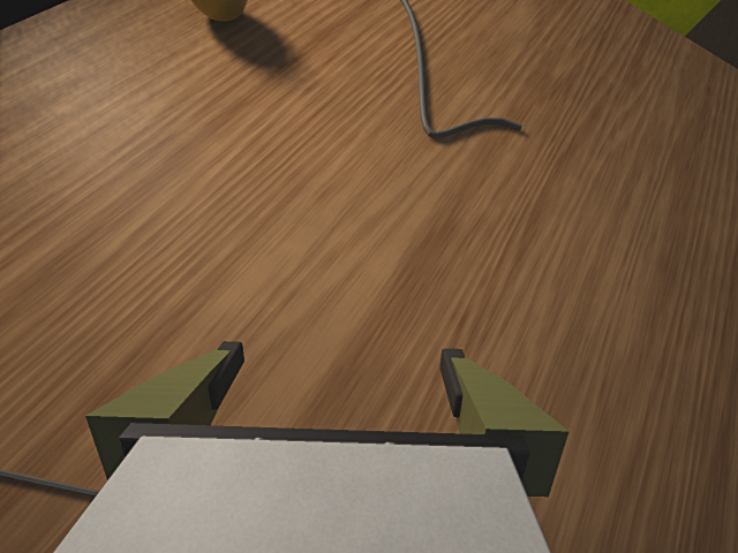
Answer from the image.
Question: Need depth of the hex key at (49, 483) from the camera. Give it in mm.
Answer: 192 millimetres

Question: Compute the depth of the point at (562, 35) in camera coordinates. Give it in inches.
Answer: 18.7 inches

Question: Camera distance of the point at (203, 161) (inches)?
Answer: 11.4 inches

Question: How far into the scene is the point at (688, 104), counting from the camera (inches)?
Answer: 18.6 inches

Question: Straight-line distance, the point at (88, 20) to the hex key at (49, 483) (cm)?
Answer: 37.1 centimetres

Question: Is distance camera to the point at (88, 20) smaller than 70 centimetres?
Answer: Yep

